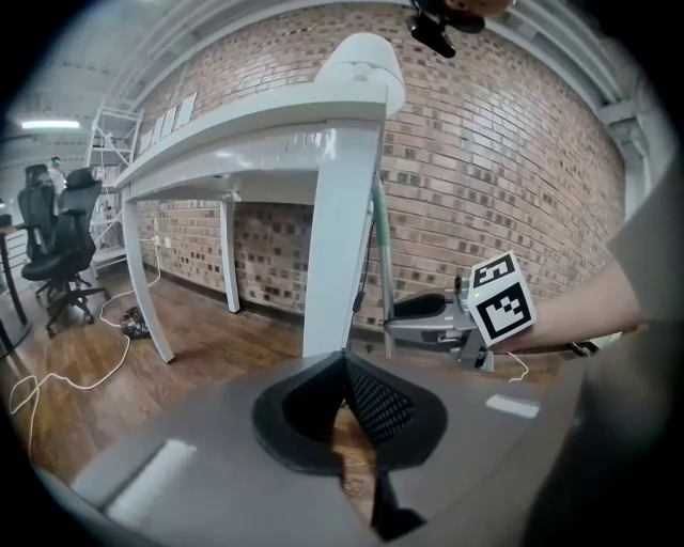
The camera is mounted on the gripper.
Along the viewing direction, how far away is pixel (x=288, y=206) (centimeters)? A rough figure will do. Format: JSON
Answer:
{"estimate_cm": 73}
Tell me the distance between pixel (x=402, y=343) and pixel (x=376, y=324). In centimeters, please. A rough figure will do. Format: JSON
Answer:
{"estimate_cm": 20}
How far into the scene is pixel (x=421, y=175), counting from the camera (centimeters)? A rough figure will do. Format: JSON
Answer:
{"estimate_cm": 60}
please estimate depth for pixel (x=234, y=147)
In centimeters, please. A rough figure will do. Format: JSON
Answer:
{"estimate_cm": 14}
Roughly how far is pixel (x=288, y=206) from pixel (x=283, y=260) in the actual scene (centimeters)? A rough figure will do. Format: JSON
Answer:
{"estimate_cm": 28}
